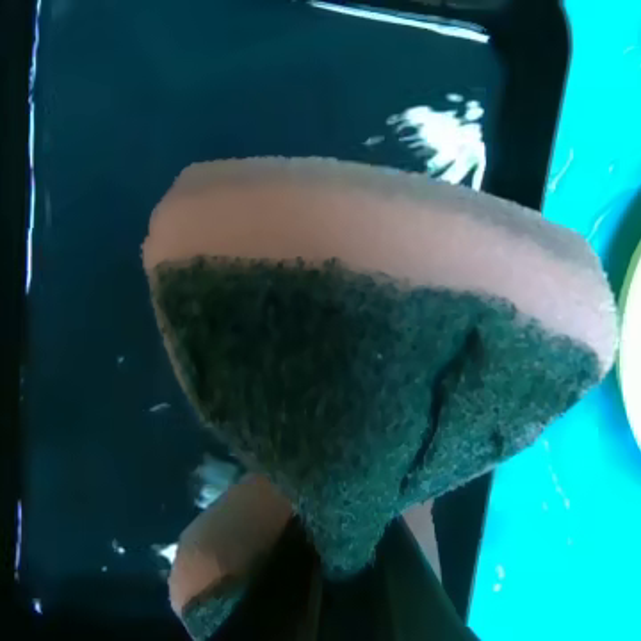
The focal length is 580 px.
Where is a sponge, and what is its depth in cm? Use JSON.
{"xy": [387, 310], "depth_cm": 5.8}
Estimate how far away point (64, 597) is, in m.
0.245
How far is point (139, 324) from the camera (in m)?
0.226
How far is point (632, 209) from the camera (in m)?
0.236
